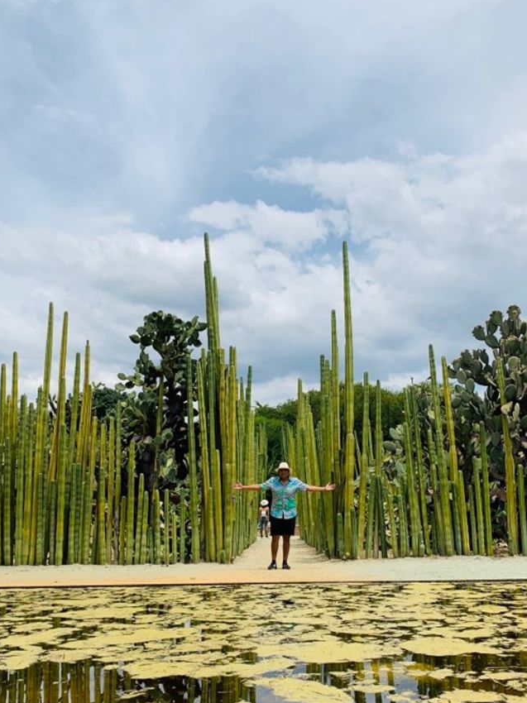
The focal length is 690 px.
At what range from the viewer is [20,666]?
2.05 metres

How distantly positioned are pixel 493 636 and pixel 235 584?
6.19 ft

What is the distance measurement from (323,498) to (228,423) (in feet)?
4.37

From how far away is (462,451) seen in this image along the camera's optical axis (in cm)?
623

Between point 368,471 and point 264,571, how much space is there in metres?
1.52

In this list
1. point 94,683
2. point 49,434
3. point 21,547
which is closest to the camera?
point 94,683

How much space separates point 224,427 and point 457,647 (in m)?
3.34

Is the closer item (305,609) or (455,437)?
(305,609)

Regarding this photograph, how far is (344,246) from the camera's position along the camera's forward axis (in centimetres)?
592

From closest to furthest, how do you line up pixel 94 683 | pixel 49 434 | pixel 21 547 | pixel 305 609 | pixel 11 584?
pixel 94 683, pixel 305 609, pixel 11 584, pixel 21 547, pixel 49 434

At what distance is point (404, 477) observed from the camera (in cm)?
552

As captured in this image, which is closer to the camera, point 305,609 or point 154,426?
point 305,609

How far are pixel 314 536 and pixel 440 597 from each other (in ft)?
14.4

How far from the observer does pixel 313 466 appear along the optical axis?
6.96 m

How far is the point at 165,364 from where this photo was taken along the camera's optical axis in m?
6.39

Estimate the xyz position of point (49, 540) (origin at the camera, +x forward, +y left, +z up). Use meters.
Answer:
(5.22, 1.64, -1.45)

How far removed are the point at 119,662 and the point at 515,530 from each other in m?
4.19

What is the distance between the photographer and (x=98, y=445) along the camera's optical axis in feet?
19.6

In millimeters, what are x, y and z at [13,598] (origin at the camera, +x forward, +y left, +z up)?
(3581, 1317, -1302)

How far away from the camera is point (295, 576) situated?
4227 millimetres

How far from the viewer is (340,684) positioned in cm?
181

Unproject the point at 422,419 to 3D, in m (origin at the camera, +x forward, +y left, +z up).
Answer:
(8.44, -1.94, -0.84)

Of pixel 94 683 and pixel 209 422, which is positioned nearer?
pixel 94 683
